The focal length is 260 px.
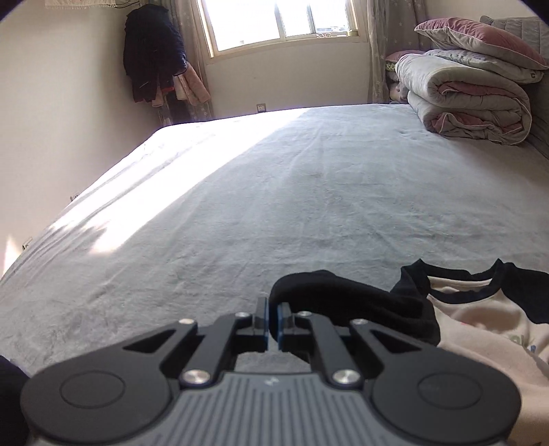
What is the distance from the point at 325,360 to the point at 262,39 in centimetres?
260.4

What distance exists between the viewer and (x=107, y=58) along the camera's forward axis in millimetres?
1401

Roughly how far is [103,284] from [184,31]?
94.20 inches

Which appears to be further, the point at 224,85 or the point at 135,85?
the point at 224,85

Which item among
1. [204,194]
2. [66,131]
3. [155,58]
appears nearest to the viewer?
[204,194]

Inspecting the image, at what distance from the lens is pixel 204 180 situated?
2.237 feet

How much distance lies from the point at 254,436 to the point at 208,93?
8.183 ft

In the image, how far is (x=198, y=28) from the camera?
1683 millimetres

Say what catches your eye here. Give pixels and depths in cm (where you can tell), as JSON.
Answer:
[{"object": "window", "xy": [274, 20]}, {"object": "grey bed", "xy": [274, 189], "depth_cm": 56.6}, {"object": "cream shirt", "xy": [480, 319], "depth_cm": 22.7}]

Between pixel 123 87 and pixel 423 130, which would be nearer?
pixel 423 130

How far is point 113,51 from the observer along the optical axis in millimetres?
1440

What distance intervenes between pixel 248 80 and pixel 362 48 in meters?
1.085

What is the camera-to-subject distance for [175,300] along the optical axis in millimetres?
359

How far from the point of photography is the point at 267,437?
0.137 feet

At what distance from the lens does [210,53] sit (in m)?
1.887

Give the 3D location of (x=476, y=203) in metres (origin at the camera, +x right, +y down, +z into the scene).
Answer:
(0.421, -0.077, 0.398)

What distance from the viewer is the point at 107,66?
1.435m

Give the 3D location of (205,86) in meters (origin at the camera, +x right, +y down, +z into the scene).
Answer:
(-0.628, -1.472, 2.070)
